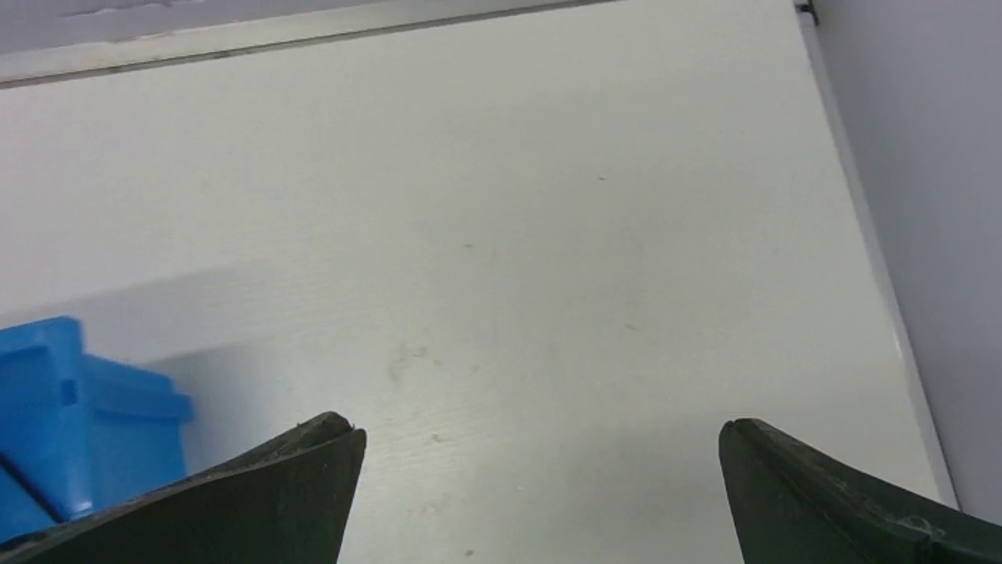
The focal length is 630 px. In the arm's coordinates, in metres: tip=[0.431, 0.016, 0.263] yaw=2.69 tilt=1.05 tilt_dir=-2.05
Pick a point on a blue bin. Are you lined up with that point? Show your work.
Blue bin: pixel (62, 420)
Going straight down, the gripper lands at: (521, 446)
Gap right in the picture ≈ -0.210 m
Gap up in the picture ≈ 0.008 m
Picture right, in the arm's axes = (cos(yaw), sin(yaw)) = (cos(2.69), sin(2.69)) = (-0.900, 0.436)
Picture up, in the arm's axes = (-sin(yaw), cos(yaw)) = (-0.436, -0.900)
Move = gap right × picture right + gap up × picture up = -0.210 × (-0.900, 0.436) + 0.008 × (-0.436, -0.900) = (0.186, -0.099) m
Goal = tip + move = (0.431, 0.016) + (0.186, -0.099) = (0.617, -0.083) m
Length of the move = √(0.186² + (-0.099)²) = 0.211 m
Lined up (within 0.02 m)? 0.211 ≥ 0.02, so no
